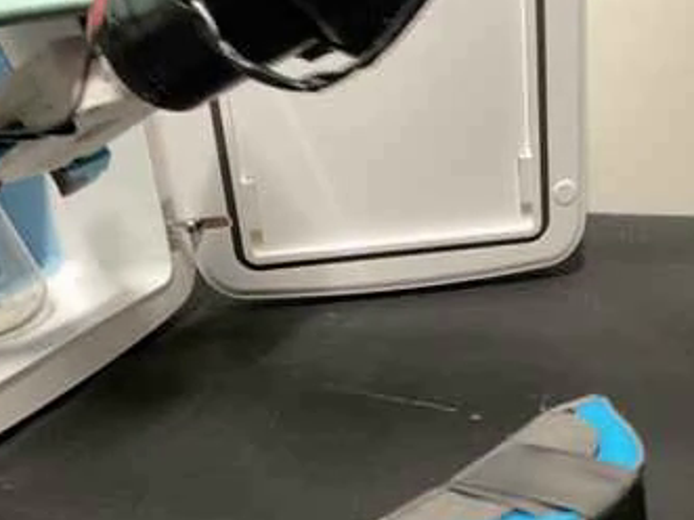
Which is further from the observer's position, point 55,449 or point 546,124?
point 546,124

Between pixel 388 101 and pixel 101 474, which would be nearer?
pixel 101 474

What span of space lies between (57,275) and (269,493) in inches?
11.66

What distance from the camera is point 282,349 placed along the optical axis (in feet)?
1.885

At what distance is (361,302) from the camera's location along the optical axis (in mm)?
631

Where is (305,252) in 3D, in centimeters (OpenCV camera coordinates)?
(-2.7, -0.5, 63.3)

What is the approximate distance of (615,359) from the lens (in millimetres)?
508

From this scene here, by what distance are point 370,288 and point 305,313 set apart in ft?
0.156

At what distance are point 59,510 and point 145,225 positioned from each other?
0.792 feet

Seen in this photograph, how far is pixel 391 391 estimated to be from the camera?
50.4 centimetres

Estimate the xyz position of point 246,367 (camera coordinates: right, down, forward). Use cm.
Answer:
(-5.8, 6.3, 55.4)

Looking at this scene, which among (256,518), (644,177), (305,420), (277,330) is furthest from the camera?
(644,177)

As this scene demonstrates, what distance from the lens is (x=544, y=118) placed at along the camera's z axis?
60.9 centimetres

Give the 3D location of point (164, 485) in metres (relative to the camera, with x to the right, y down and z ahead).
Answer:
(-0.083, 0.104, 0.439)

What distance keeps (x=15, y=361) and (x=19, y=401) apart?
0.98 inches

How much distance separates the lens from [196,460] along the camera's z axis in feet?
1.504

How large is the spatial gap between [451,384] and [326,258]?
0.160m

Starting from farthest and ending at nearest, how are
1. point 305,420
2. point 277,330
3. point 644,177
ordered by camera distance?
point 644,177
point 277,330
point 305,420

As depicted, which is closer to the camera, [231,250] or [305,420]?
[305,420]

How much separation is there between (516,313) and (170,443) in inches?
9.09

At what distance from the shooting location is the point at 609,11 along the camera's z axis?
2.330ft

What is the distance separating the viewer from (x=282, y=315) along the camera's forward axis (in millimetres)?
626

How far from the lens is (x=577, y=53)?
1.960 feet
